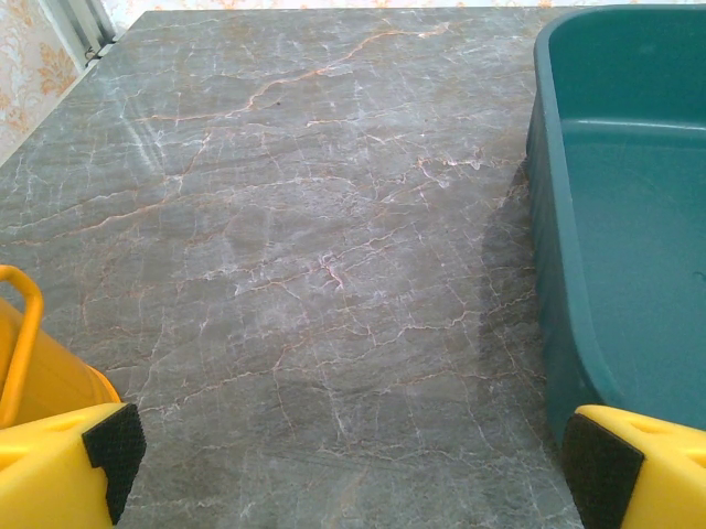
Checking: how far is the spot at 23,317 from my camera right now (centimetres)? 11.9 cm
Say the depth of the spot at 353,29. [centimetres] 36.4 cm
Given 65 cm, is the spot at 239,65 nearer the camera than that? yes
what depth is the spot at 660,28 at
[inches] 8.6 in
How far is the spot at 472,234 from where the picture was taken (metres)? 0.217 m
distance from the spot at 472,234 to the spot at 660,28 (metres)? 0.142 m
